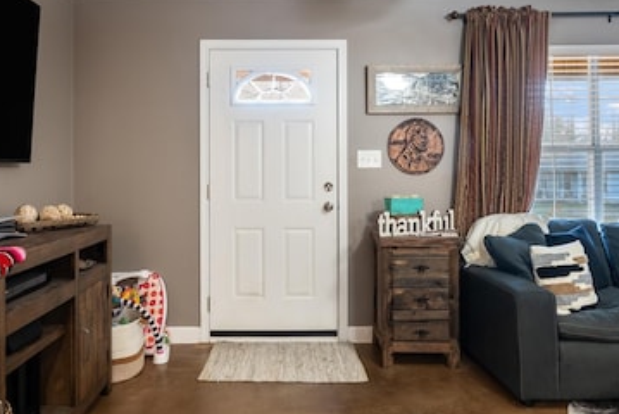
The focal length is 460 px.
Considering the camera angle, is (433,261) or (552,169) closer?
(433,261)

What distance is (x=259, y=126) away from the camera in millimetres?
3217

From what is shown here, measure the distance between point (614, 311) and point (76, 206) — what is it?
11.0ft

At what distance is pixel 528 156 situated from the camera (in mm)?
3213

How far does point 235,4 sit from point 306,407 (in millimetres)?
2617

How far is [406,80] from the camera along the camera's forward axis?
326cm

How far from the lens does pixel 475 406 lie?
2.48 metres

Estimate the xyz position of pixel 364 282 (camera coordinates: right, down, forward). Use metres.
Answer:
(0.38, 0.53, 3.34)

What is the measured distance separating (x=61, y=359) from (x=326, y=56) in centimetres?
246

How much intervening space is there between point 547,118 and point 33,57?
3360mm

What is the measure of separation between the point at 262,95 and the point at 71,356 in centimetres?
202

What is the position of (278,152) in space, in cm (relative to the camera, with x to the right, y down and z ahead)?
(-23, -40, 324)

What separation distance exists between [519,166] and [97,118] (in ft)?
9.71

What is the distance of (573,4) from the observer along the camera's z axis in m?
3.30

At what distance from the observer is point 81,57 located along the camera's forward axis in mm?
3082

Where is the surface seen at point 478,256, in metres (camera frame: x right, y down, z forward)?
(1.09, 0.31, 3.08)

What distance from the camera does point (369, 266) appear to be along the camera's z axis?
3336mm

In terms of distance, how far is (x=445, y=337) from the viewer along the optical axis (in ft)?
9.53

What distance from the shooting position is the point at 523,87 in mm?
3180
